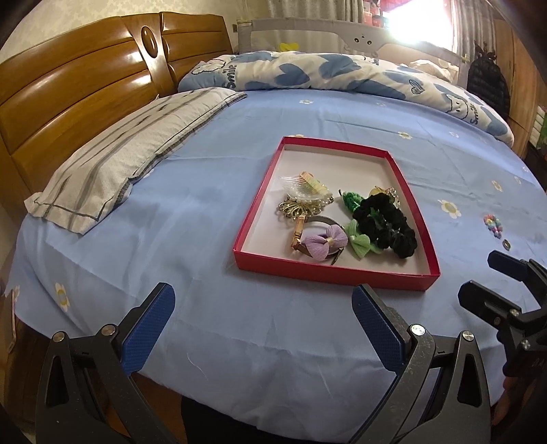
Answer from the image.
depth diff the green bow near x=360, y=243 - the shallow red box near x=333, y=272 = 3.1 cm.
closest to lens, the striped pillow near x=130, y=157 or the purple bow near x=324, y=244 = The purple bow.
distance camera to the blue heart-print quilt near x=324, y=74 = 71.1 cm.
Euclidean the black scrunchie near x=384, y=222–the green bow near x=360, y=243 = 4.3 cm.
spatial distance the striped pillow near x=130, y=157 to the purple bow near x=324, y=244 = 39.6 cm.
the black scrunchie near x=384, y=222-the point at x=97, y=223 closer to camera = The black scrunchie near x=384, y=222.
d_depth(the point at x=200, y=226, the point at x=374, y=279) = 8.7 cm.
